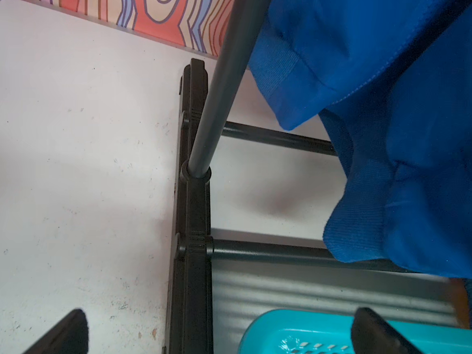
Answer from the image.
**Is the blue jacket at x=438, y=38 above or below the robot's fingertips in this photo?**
above

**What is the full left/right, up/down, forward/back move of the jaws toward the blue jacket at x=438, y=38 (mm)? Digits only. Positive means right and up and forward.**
115, 82, 95

